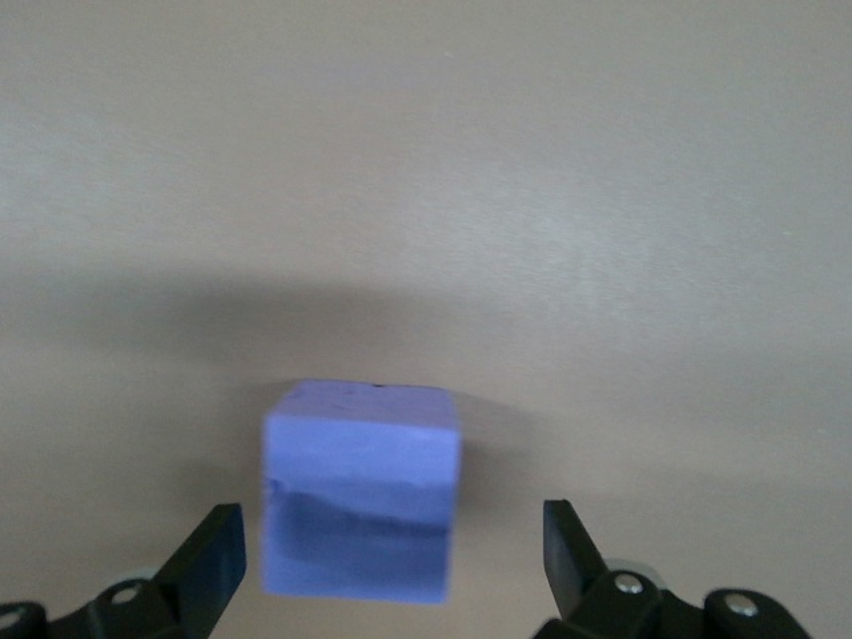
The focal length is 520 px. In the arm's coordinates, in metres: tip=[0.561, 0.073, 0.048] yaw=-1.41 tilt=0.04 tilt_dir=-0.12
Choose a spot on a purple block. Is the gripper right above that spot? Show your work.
Purple block: pixel (362, 458)
Going straight down, the gripper lands at: (395, 509)
Error right in the image ≈ -0.009 m
Error up in the image ≈ 0.020 m
Image right, in the arm's axes = (cos(yaw), sin(yaw)) = (cos(-1.41), sin(-1.41)) = (0.160, -0.987)
Image up, in the arm's axes = (-sin(yaw), cos(yaw)) = (0.987, 0.160)
Move = error right * image right + error up * image up = -0.009 * (0.160, -0.987) + 0.020 * (0.987, 0.160) = (0.018, 0.012) m
Target = tip + move = (0.561, 0.073) + (0.018, 0.012) = (0.579, 0.085) m
Length of the move = sqrt(0.018^2 + 0.012^2) = 0.022 m
Lined up (within 0.02 m)? 0.022 >= 0.02, so no
